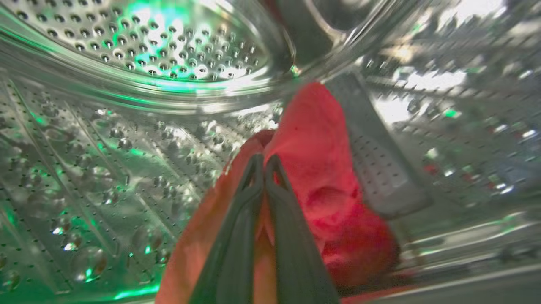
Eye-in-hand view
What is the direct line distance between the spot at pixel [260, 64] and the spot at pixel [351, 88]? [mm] 141 mm
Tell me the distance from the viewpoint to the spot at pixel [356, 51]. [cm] 29.9 cm
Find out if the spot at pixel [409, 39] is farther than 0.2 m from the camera Yes
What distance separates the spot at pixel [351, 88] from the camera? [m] 0.276 m
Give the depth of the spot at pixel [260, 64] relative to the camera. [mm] 322 mm
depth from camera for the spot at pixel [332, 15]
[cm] 27.4 cm
